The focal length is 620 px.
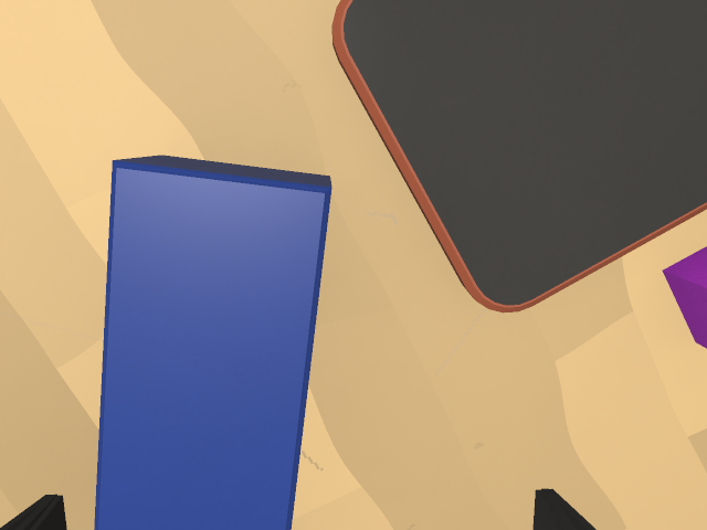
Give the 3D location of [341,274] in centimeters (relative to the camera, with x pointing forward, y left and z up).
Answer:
(13.1, 0.2, -0.2)

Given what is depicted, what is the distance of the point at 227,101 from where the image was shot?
123 mm

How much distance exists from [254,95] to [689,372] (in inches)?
4.42

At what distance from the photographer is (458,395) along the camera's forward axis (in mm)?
138

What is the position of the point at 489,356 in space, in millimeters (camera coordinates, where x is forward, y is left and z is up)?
(136, -30, -20)

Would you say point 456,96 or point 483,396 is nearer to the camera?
point 456,96

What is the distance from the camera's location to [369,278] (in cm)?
13.1

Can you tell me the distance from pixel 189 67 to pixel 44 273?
0.052m

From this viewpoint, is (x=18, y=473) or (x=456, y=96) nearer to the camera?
(x=456, y=96)

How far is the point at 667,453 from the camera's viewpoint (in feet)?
0.468

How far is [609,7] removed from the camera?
0.114 metres

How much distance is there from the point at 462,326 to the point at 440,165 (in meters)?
0.037

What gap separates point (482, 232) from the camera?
0.122m

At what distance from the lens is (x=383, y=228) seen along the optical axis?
12.9 centimetres

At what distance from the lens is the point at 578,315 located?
0.135m

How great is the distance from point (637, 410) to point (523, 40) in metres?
0.085

